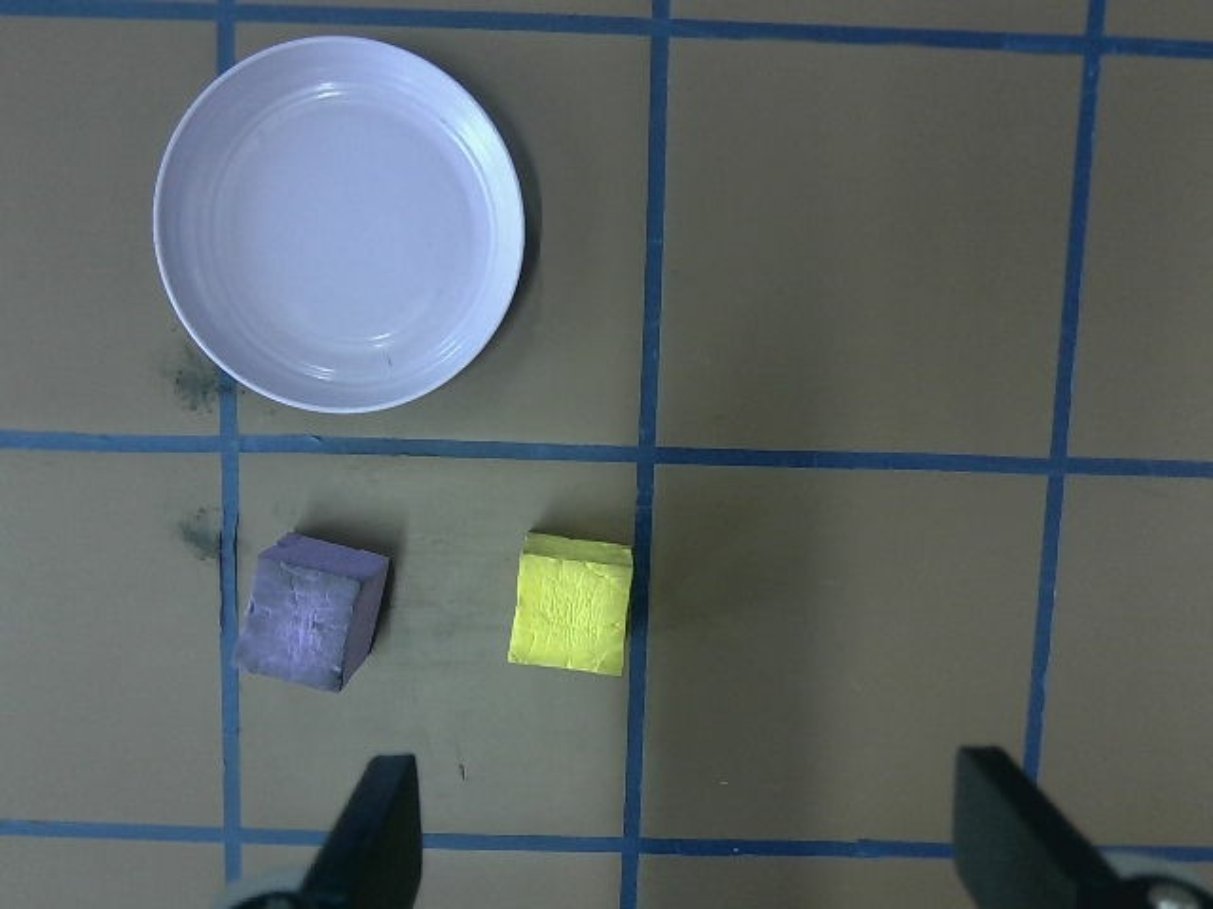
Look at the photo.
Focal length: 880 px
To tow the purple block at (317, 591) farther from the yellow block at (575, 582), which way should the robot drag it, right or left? left
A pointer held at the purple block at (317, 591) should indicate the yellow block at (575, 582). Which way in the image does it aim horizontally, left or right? right
